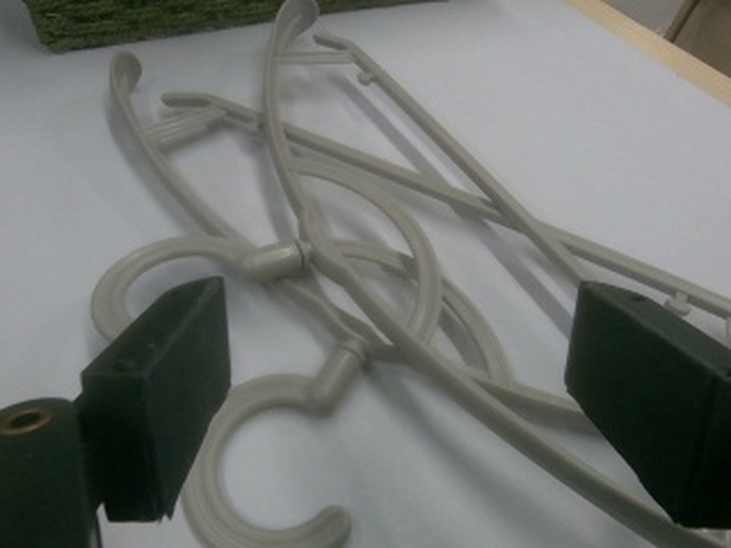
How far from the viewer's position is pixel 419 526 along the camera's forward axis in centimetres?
16.8

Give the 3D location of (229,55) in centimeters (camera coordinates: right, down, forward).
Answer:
(-9.4, -15.2, 34.1)

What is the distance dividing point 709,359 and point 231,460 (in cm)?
15.0

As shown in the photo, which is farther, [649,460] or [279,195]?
[279,195]

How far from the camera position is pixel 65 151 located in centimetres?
26.3

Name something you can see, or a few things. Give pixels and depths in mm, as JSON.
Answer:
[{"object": "hooks", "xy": [209, 464], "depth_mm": 169}]

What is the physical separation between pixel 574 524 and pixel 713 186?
9.57 inches

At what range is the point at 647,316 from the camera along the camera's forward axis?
0.084 m

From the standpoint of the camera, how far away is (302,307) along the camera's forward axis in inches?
8.52

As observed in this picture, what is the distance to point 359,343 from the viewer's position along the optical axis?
19.9 cm

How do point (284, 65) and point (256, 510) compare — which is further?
point (284, 65)

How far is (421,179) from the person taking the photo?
0.274m

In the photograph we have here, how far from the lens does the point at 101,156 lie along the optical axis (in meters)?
0.264

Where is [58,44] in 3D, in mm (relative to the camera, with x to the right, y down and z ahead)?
(-201, -150, 317)

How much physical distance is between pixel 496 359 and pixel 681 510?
0.133 m

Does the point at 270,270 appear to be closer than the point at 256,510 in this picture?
No

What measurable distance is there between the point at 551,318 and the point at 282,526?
147 mm

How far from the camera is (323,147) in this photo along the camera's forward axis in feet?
0.930
